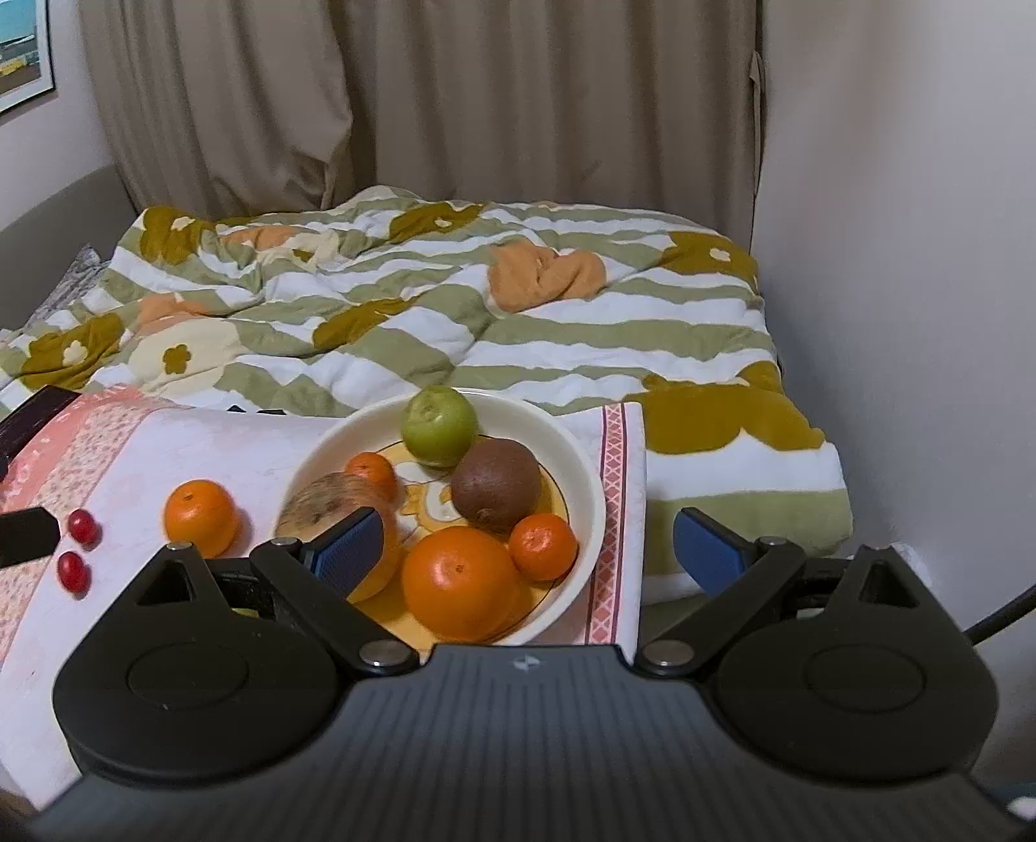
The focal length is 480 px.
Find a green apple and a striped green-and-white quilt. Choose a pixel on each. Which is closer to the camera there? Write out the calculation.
Green apple: pixel (440, 425), depth ≈ 29.8 cm
Striped green-and-white quilt: pixel (282, 334), depth ≈ 78.3 cm
Comparison: 29.8 < 78.3
Closer to the camera: green apple
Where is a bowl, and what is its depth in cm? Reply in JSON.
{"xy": [372, 428], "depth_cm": 33.1}
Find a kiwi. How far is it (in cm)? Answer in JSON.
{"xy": [498, 484], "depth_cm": 26.7}
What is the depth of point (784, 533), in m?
0.39
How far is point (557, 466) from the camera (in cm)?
30.4
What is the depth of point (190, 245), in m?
0.94
